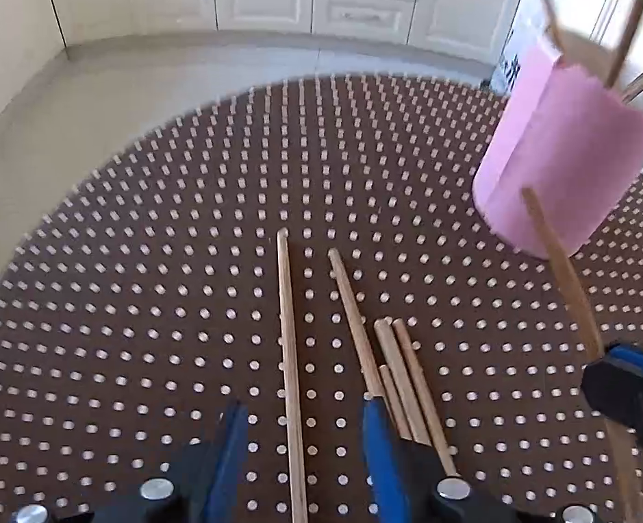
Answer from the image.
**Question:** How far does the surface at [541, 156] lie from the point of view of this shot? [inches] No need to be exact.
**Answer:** Somewhere near 7 inches.

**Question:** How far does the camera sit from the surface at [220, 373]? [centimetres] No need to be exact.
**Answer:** 18 centimetres, roughly.

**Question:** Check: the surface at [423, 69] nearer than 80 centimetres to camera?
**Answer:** no

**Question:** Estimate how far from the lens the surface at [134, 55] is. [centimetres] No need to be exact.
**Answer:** It's roughly 159 centimetres from the lens.

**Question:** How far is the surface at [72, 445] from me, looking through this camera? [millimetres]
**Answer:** About 150 millimetres.

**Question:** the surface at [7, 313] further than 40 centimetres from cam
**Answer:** no

